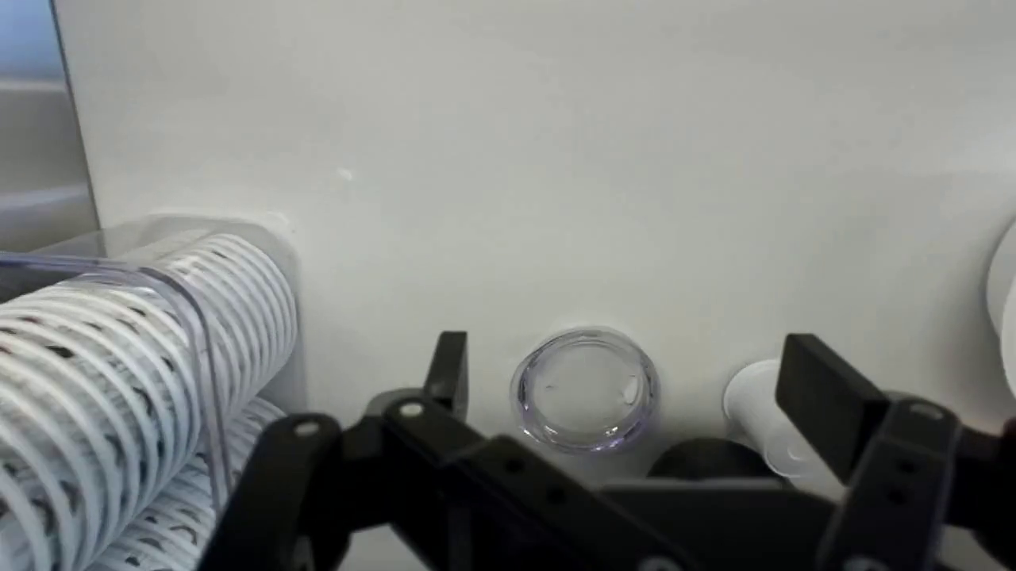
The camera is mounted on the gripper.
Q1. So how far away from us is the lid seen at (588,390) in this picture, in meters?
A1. Around 0.331 m

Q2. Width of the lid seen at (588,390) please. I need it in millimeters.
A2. Around 83 mm

